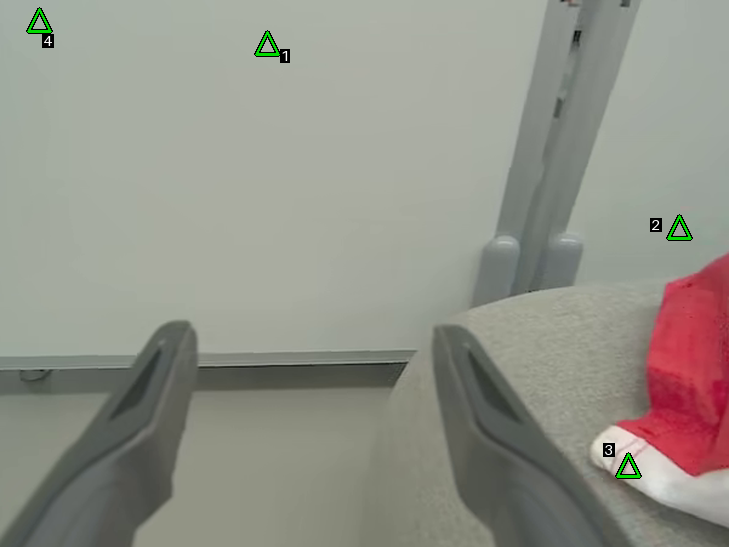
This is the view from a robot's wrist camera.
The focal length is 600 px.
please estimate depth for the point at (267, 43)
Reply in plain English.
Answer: Depth: 50.9cm.
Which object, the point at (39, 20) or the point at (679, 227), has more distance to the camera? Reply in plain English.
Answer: It's the point at (679, 227).
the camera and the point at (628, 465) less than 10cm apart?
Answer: No
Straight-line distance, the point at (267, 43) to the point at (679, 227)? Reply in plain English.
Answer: ~47.9cm
